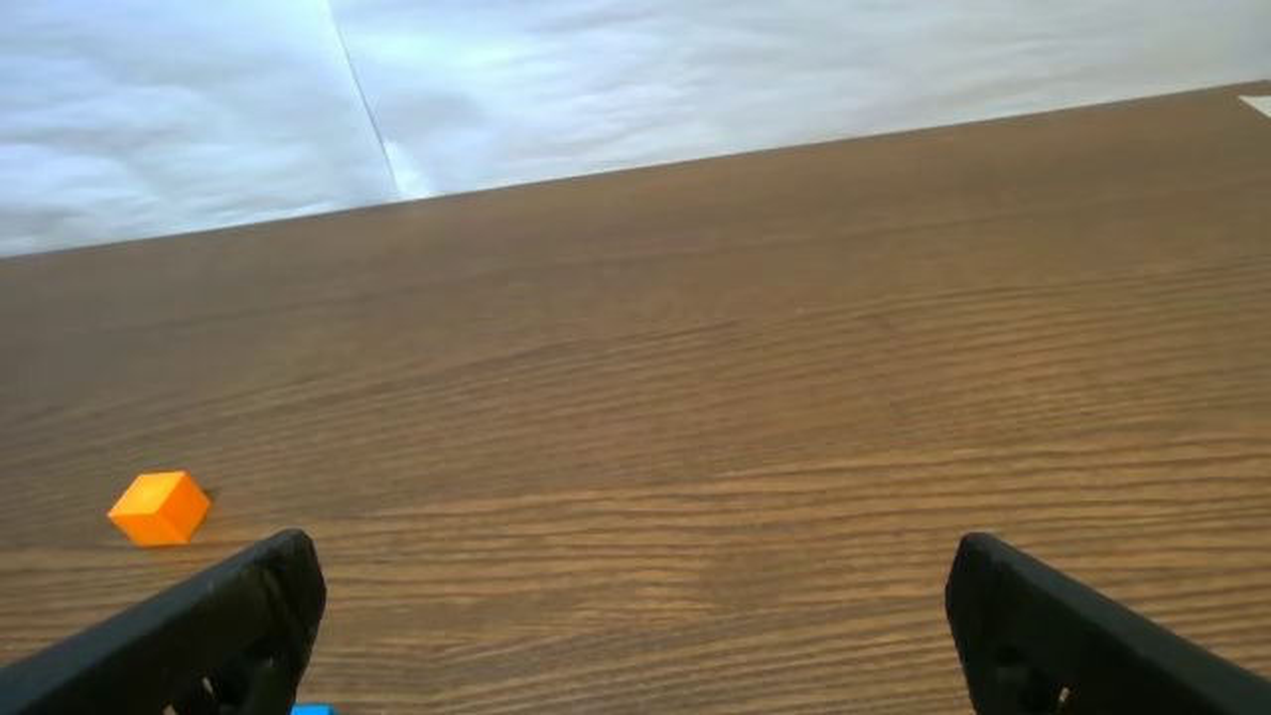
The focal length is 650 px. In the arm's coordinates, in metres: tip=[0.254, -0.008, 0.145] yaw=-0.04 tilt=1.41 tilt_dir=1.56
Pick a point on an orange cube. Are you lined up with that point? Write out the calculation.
Orange cube: pixel (161, 507)
Spot straight below the gripper: below the image
Error right in the image ≈ -0.255 m
Error up in the image ≈ 0.143 m
Image right, in the arm's axes = (cos(yaw), sin(yaw)) = (cos(-0.04), sin(-0.04)) = (0.999, -0.040)
Image up, in the arm's axes = (-sin(yaw), cos(yaw)) = (0.040, 0.999)
Move = error right × image right + error up × image up = -0.255 × (0.999, -0.040) + 0.143 × (0.040, 0.999) = (-0.249, 0.153) m
New position = tip + move = (0.254, -0.008) + (-0.249, 0.153) = (0.005, 0.145) m
Distance to move = √((-0.249)² + 0.153²) = 0.292 m
Lined up (within 0.02 m)? 0.292 ≥ 0.02, so no
